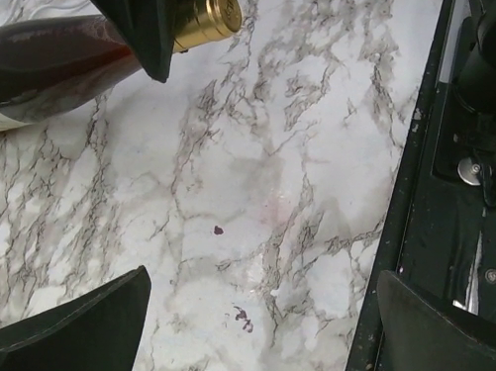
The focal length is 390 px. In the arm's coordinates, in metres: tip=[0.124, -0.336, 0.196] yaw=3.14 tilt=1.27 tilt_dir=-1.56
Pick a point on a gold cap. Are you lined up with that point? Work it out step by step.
Gold cap: at (210, 18)
Where the gripper would land if lowered vertically: (284, 340)
Error right in the image ≈ -0.036 m
Error up in the image ≈ 0.169 m
Image right, in the arm's axes = (cos(yaw), sin(yaw)) = (cos(3.14), sin(3.14)) = (-1.000, 0.002)
Image up, in the arm's axes = (-sin(yaw), cos(yaw)) = (-0.002, -1.000)
Move = error right * image right + error up * image up = -0.036 * (-1.000, 0.002) + 0.169 * (-0.002, -1.000) = (0.036, -0.169) m
Goal = tip + move = (0.124, -0.336) + (0.036, -0.169) = (0.160, -0.505) m
Distance to move = sqrt(0.036^2 + (-0.169)^2) = 0.173 m
Lined up (within 0.02 m)? 0.173 >= 0.02, so no
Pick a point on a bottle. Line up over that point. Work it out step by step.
Bottle: at (30, 72)
Where the gripper would land if lowered vertically: (284, 340)
Error right in the image ≈ -0.186 m
Error up in the image ≈ 0.184 m
Image right, in the arm's axes = (cos(yaw), sin(yaw)) = (cos(3.14), sin(3.14)) = (-1.000, 0.002)
Image up, in the arm's axes = (-sin(yaw), cos(yaw)) = (-0.002, -1.000)
Move = error right * image right + error up * image up = -0.186 * (-1.000, 0.002) + 0.184 * (-0.002, -1.000) = (0.186, -0.184) m
Goal = tip + move = (0.124, -0.336) + (0.186, -0.184) = (0.310, -0.520) m
Distance to move = sqrt(0.186^2 + (-0.184)^2) = 0.262 m
Lined up already (within 0.02 m)? 0.262 >= 0.02, so no
